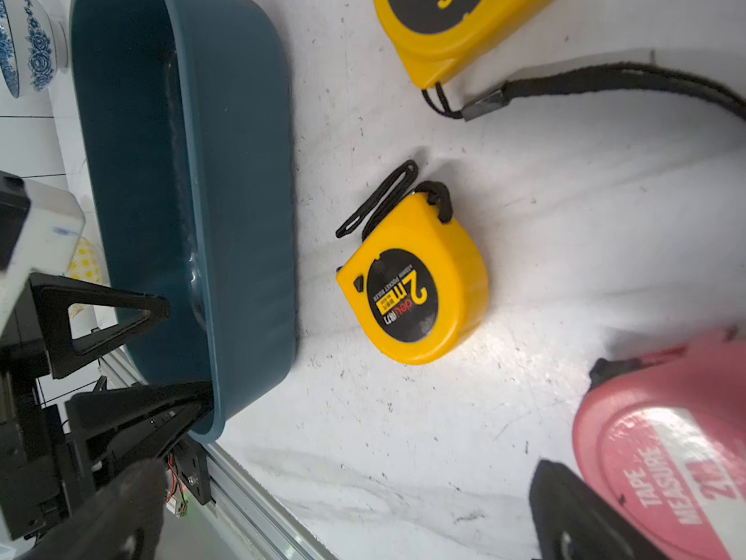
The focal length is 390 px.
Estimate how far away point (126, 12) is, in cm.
23.3
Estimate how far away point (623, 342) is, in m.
0.128
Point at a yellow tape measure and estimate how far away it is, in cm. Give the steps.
Position in the image: (411, 280)
Endpoints: (370, 195), (452, 347)
Size in the image = √((452 − 370)² + (347 − 195)²) = 173 px
Actual size ≈ 7.1 cm
Depth = focal length × actual size ÷ size in the image = 390 × 7.1 ÷ 173 = 16.0 cm
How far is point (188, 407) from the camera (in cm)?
21.1
